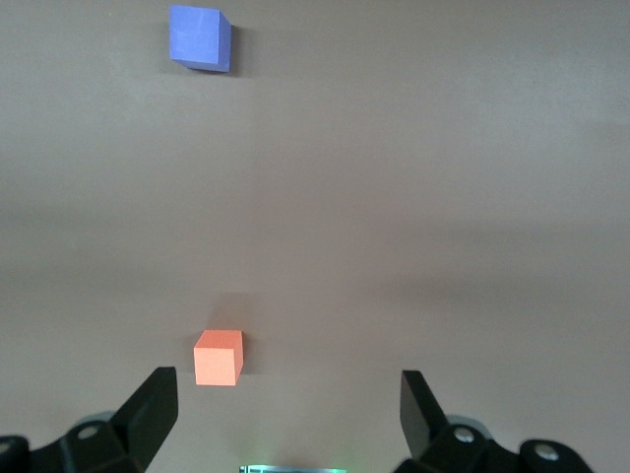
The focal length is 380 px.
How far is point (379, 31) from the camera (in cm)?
50.8
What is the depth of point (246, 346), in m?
0.625
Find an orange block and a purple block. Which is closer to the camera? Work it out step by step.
Orange block: at (217, 358), depth ~ 56.5 cm
Purple block: at (200, 38), depth ~ 45.7 cm
Compare the depths: 45.7 < 56.5
Closer to the camera: purple block
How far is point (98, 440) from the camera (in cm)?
10.1
